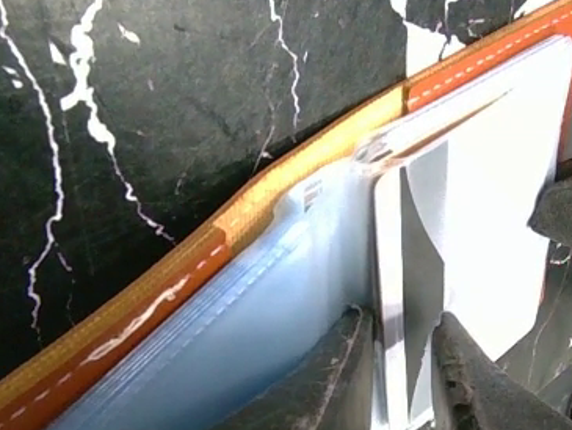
Query: Distance of the silvery-grey credit card at <406, 247> from the lens? Reply in plain English.
Result: Depth: 5.3 inches.
Query: Checking: how far is the surface at <469, 8> from my camera right now? Reply in plain English.
Result: Approximately 4.8 inches.
Query: The surface at <193, 421> and the surface at <403, 251>: which one is nearer to the camera? Reply in plain English.
Result: The surface at <193, 421>.
Query: Estimate the true distance between the silvery-grey credit card at <406, 247> and the surface at <323, 391>. Reply in plain English.
Result: Approximately 1.9 inches.
Query: is the surface at <63, 316> nearer to camera compared to the surface at <10, 5>
(yes/no)
Result: No
Query: The surface at <323, 391>: more than 8 inches from the lens or not? (yes/no)
Result: No
